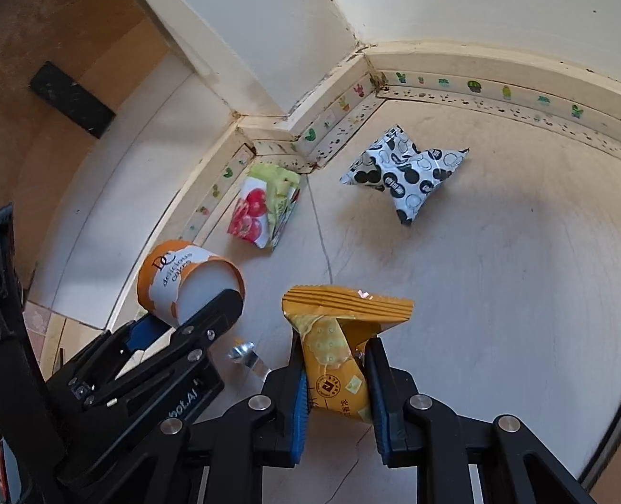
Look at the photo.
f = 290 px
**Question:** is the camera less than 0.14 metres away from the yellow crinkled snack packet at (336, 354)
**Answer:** yes

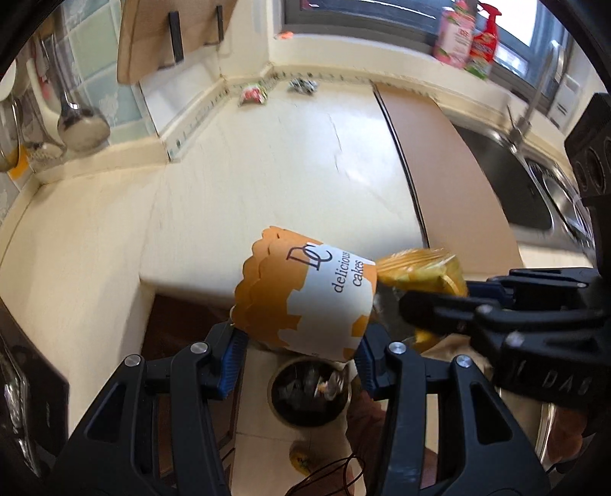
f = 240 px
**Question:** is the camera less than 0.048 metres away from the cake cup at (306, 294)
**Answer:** no

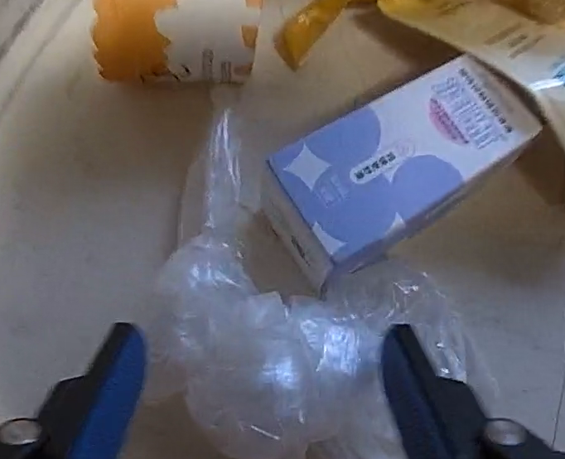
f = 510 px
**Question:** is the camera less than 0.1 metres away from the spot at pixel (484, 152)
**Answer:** no

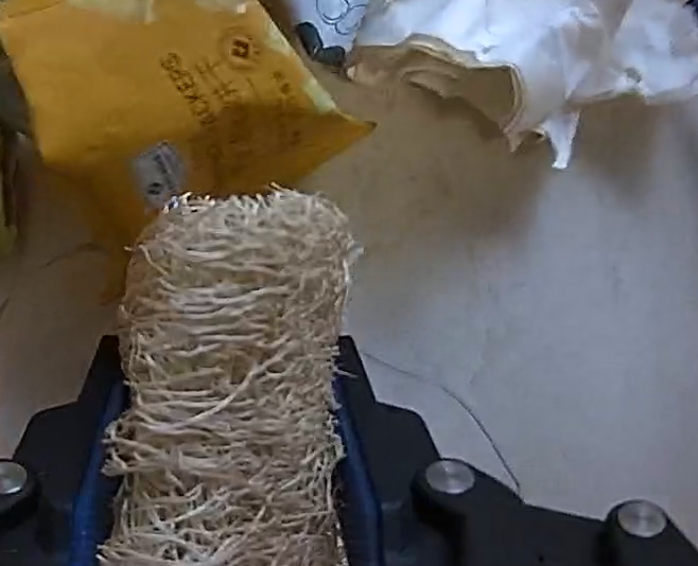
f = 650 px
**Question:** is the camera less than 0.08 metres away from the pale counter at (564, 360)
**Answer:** no

